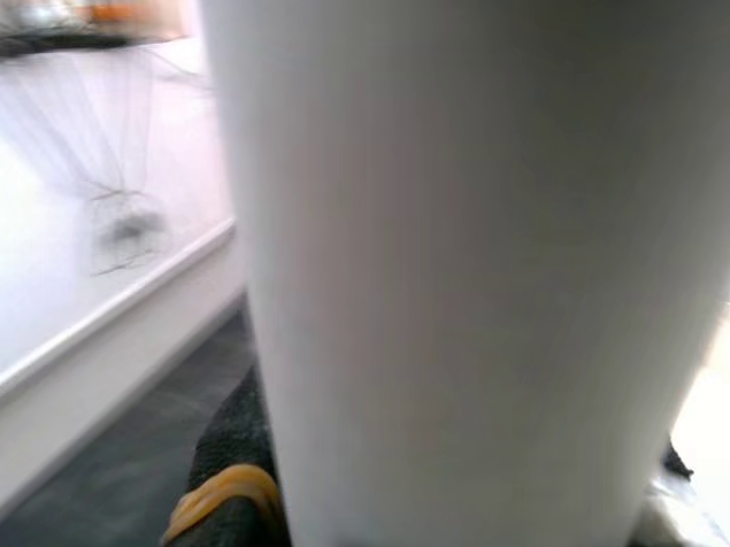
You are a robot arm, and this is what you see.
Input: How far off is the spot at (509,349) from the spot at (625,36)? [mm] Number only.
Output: 30
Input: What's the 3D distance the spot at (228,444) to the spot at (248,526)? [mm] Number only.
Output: 11
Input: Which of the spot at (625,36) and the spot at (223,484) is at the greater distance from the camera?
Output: spot at (223,484)
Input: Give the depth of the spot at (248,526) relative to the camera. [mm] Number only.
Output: 61
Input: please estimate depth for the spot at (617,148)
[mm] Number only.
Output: 40
